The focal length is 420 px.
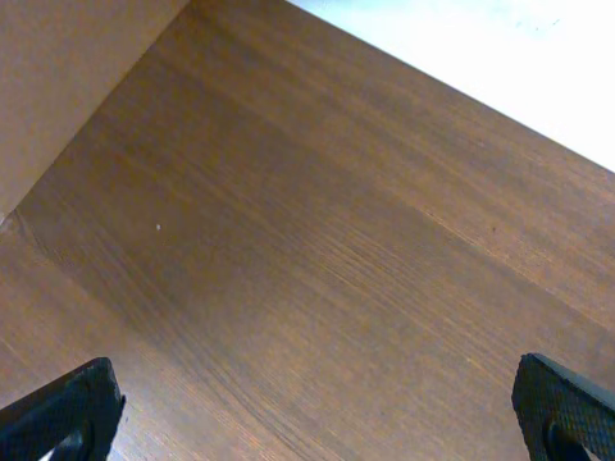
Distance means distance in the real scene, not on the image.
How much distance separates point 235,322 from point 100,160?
0.262 m

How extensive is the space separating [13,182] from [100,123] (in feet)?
0.391

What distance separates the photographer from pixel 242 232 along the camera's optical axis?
463mm

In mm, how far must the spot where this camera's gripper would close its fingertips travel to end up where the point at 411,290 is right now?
344

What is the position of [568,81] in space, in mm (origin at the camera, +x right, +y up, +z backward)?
(280, 160, -433)

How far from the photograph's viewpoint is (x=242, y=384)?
0.422m

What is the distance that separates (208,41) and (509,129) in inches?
15.06

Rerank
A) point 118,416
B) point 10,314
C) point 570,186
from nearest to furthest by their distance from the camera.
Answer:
point 118,416
point 570,186
point 10,314

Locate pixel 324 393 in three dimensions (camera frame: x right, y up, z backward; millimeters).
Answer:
(17, -161, -409)

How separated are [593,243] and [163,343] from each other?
0.456 meters

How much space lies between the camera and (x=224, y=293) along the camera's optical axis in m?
0.449

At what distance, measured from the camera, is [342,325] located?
423 mm

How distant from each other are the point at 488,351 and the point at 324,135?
0.945ft

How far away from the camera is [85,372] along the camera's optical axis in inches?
3.34

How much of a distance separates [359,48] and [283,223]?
23.5cm

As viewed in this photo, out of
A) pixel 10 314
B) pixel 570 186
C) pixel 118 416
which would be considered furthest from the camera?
pixel 10 314

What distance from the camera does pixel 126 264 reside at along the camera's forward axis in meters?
0.473

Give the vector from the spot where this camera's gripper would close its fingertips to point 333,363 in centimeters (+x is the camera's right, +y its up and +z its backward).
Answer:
(2.4, -9.9, -32.0)

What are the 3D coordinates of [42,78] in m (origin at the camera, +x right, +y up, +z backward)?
(-0.284, 0.163, -0.454)

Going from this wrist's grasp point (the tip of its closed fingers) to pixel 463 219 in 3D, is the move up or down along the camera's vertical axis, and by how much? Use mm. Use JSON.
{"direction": "up", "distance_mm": 45}

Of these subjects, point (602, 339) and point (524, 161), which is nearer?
point (602, 339)

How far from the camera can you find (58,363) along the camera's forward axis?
17.91 inches

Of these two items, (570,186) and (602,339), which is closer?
(602,339)

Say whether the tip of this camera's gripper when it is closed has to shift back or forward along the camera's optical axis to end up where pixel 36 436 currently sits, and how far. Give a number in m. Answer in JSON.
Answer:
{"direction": "back", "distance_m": 0.025}

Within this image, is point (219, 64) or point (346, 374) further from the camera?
point (219, 64)

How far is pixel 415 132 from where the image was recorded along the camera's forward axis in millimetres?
464

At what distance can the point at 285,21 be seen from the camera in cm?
52.7
